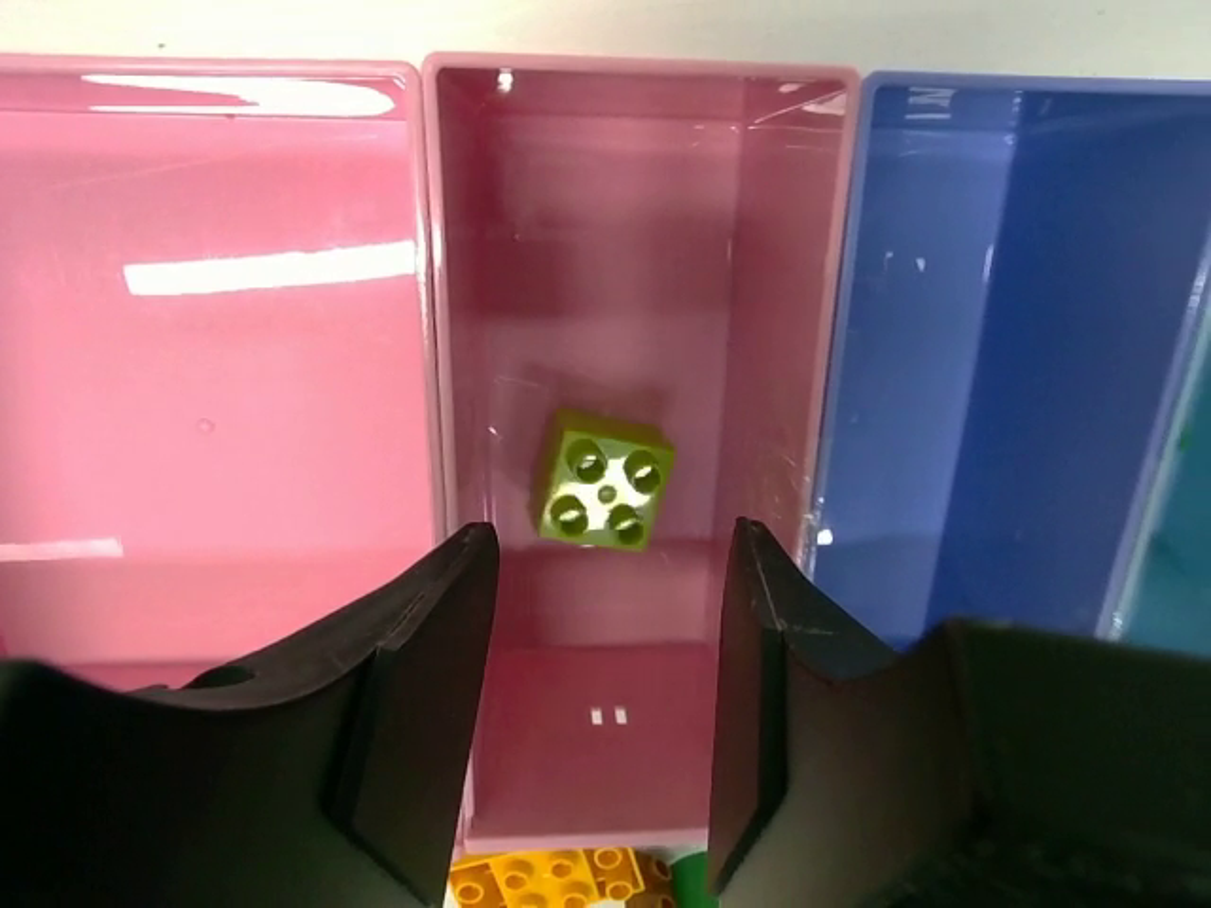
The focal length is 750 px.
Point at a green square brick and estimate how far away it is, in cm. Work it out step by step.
Position in the image: (602, 468)
Edges: (537, 469), (661, 495)
Span in the image = sqrt((661 - 537)^2 + (495 - 469)^2) = 127 px
Actual span: about 3.6 cm
Distance from the camera = focal length * actual span / span in the image = 750 * 3.6 / 127 = 21.3 cm
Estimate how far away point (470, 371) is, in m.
0.177
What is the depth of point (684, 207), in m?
0.199
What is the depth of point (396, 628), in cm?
9.0
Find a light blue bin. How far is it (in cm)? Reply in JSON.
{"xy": [1028, 246], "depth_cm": 19.6}
